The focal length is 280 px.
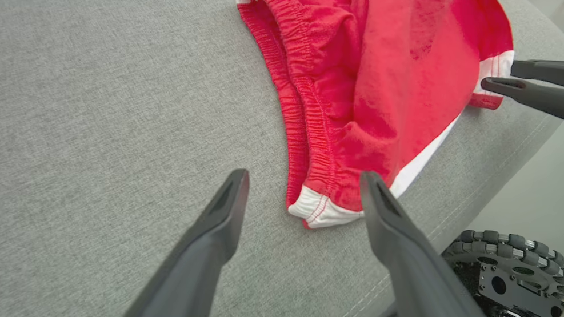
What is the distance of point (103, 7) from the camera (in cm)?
21.6

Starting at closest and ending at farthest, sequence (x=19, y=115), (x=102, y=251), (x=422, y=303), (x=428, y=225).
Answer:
(x=422, y=303), (x=102, y=251), (x=19, y=115), (x=428, y=225)

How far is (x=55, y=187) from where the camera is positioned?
0.151m

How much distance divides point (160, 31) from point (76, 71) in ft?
0.212

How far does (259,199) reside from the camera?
0.173 meters

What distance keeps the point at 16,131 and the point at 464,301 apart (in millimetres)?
222

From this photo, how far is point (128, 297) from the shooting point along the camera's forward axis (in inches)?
5.47

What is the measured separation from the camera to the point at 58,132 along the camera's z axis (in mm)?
164

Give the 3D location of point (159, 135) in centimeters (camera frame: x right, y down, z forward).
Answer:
(-7.5, -1.4, 17.5)

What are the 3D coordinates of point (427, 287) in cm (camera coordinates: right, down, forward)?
(3.4, 3.0, 6.2)

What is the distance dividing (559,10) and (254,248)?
7.012ft

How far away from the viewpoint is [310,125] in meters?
0.182

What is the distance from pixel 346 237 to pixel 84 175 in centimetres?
15.9

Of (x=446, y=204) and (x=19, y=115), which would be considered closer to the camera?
(x=19, y=115)

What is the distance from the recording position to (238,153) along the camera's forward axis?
0.595 feet

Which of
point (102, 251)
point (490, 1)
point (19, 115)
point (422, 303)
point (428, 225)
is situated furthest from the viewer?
point (490, 1)

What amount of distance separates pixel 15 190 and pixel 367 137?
0.630 feet

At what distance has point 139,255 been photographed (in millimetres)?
147

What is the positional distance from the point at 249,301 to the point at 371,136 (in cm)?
11.5

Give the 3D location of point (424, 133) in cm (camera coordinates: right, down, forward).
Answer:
(10.7, -1.9, 20.5)

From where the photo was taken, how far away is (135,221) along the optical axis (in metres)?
0.153

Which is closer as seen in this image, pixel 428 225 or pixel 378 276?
pixel 378 276

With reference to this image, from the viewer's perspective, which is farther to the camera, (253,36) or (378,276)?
(253,36)
